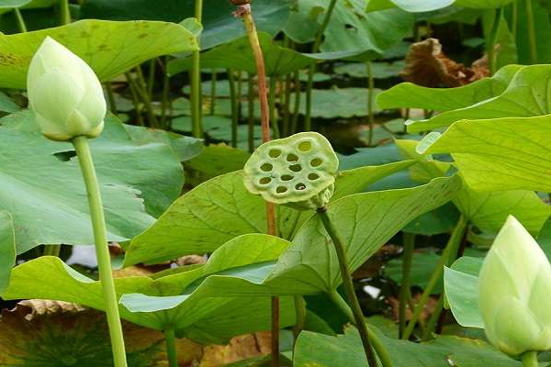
Prompt: Of the two, the large green lotus leaf located at (x=317, y=246) and the green stalk located at (x=438, y=272), which one is farther back?
Response: green stalk

